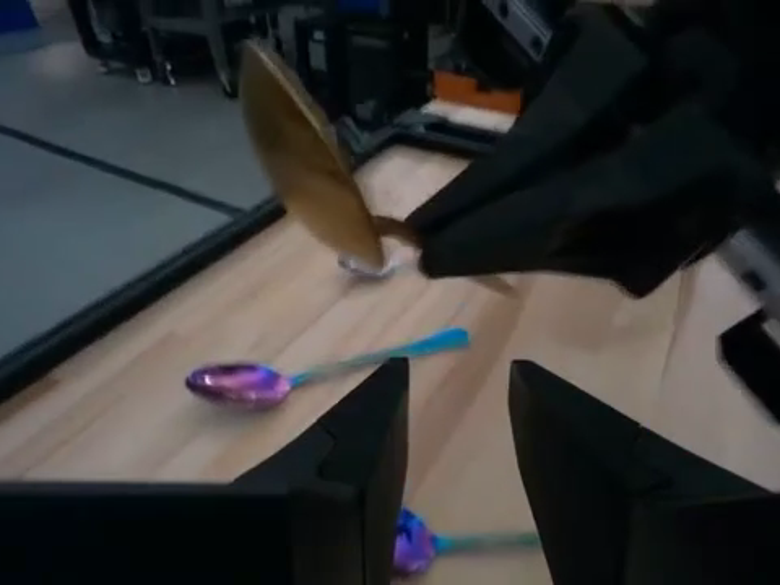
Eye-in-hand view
The Euclidean distance from the gripper fingertips to the teal handle at pixel (450, 340) is 30.5 centimetres.
Laterally, the iridescent purple spoon at pixel (247, 384) lies away from the gripper tips by 12.5 centimetres to the left.
The forward offset of the iridescent purple spoon at pixel (247, 384) from the gripper's fingertips along the tool axis is 21.1 centimetres.
